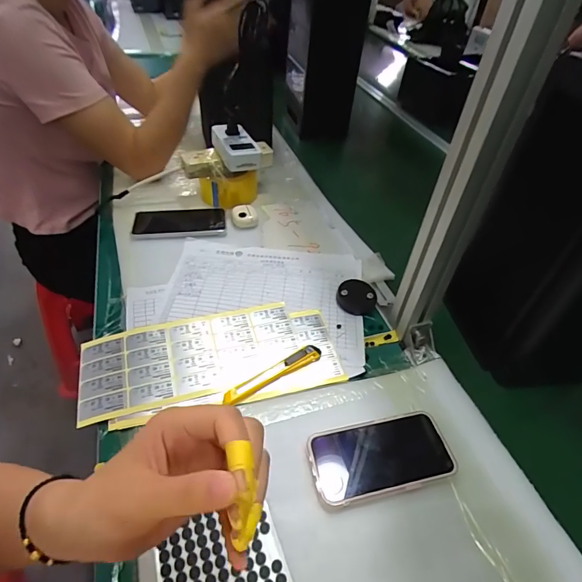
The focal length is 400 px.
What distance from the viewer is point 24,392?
1.306 m

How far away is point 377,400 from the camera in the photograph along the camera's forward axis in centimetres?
47.8

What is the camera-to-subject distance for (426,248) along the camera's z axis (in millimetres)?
469

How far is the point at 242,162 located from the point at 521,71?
463 mm

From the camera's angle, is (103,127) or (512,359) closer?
(512,359)

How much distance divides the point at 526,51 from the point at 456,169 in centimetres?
11.2

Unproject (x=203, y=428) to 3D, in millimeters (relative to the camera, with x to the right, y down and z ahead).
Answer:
(-48, 75, 217)

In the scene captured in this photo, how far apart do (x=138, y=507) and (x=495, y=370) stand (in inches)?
18.97

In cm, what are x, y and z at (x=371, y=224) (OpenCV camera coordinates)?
(23.1, -19.1, 114.8)

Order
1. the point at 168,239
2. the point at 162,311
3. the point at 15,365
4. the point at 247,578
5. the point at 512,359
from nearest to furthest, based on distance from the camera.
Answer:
1. the point at 247,578
2. the point at 512,359
3. the point at 162,311
4. the point at 168,239
5. the point at 15,365

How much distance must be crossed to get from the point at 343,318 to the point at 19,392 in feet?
4.066

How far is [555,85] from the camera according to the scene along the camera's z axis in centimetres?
41.3

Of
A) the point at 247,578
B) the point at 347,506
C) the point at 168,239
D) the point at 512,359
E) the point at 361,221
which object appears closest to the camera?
the point at 247,578

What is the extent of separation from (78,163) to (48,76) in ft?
0.668

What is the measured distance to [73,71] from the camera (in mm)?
691

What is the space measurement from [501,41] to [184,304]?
467 mm

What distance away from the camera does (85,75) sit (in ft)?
2.300

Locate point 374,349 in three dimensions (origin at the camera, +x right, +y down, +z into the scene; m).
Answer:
(0.115, 0.081, 0.549)

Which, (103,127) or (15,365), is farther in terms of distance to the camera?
(15,365)

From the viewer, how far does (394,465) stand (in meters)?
0.420

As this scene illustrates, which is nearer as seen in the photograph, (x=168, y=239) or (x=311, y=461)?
(x=311, y=461)

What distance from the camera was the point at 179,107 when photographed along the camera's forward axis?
3.081ft

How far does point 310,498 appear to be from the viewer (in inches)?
15.62
